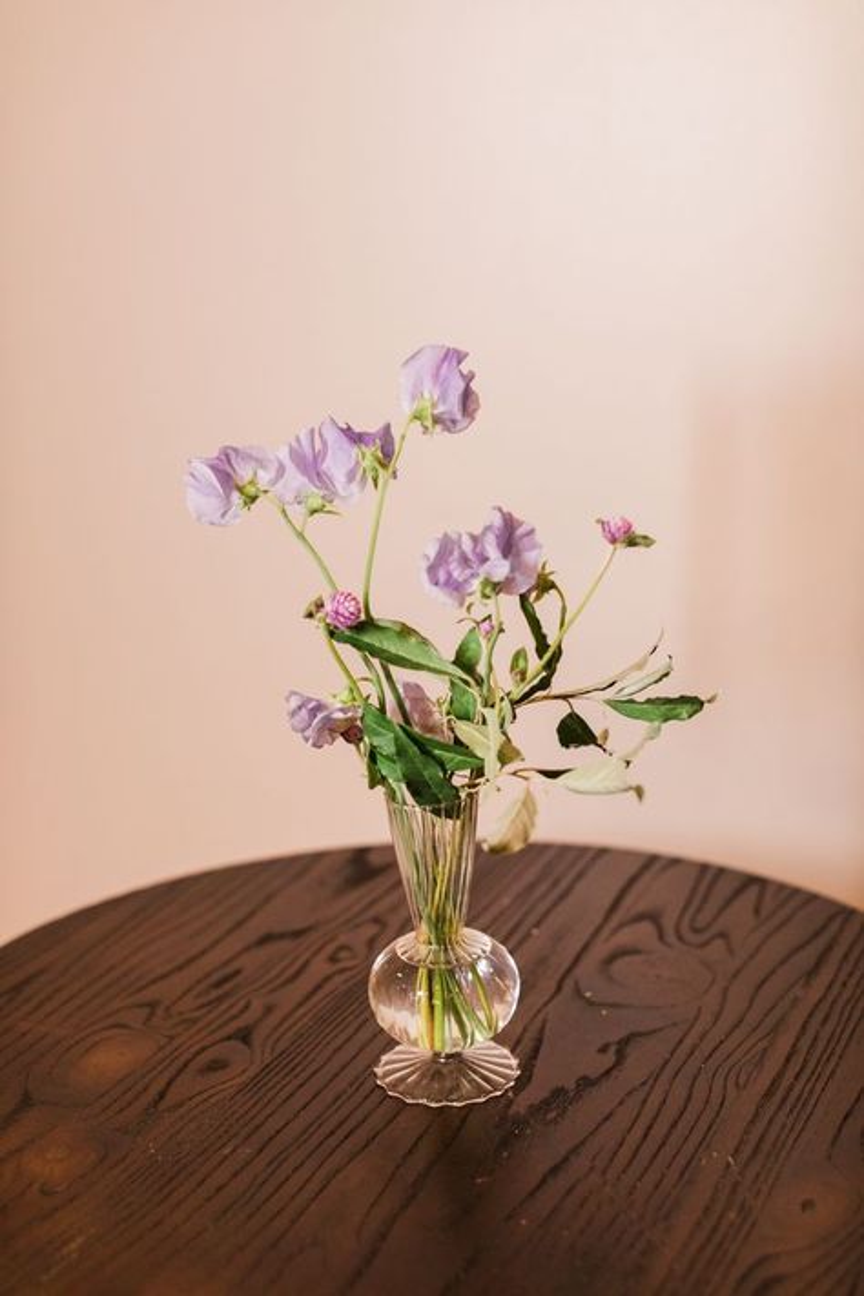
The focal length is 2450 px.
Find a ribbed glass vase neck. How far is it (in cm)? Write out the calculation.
Location: (436, 864)
Endpoints: (432, 810), (442, 946)
Span in the image = √((442 − 432)² + (946 − 810)²) = 136 px
Physical span ≈ 6.5 cm
Depth = focal length × physical span / span in the image = 2450 × 6.5 / 136 = 117.1 cm
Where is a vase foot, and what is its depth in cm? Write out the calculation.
Location: (447, 1074)
Endpoints: (376, 1076), (518, 1072)
Span in the image = √((518 − 376)² + (1076 − 1072)²) = 142 px
Physical span ≈ 6.9 cm
Depth = focal length × physical span / span in the image = 2450 × 6.9 / 142 = 119.0 cm
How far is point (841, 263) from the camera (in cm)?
155.8
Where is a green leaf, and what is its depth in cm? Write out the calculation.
Location: (398, 648)
Endpoints: (334, 629), (463, 673)
Span in the image = √((463 − 334)² + (673 − 629)²) = 136 px
Physical span ≈ 6.2 cm
Depth = focal length × physical span / span in the image = 2450 × 6.2 / 136 = 111.7 cm
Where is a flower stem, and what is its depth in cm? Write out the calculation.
Location: (378, 520)
Endpoints: (363, 615), (412, 414)
Span in the image = √((412 − 363)² + (615 − 414)²) = 207 px
Physical span ≈ 9.3 cm
Depth = focal length × physical span / span in the image = 2450 × 9.3 / 207 = 110.1 cm
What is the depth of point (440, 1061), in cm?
119.9
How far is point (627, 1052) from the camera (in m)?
1.215
